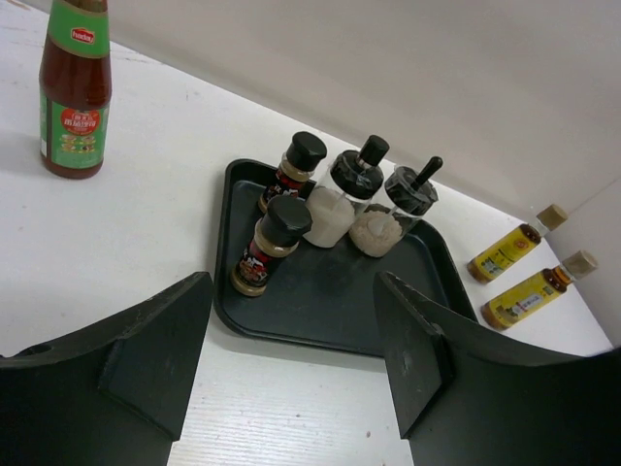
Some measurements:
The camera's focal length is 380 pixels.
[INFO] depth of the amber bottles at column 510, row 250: 22 inches.
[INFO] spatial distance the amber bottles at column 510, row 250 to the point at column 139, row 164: 20 inches.
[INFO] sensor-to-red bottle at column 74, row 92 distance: 12 inches.
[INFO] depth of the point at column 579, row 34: 23 inches.
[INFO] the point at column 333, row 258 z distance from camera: 18 inches.
